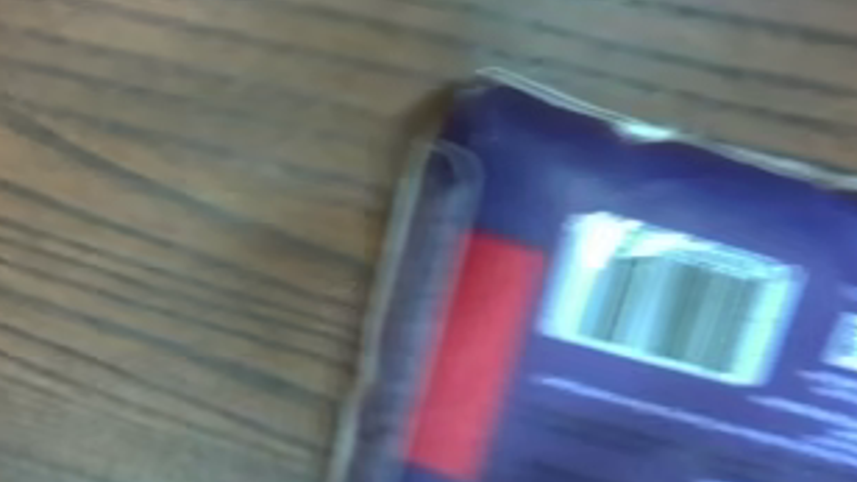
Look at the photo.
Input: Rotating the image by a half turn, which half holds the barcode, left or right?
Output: Left
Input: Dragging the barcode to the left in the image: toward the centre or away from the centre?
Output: Toward the centre
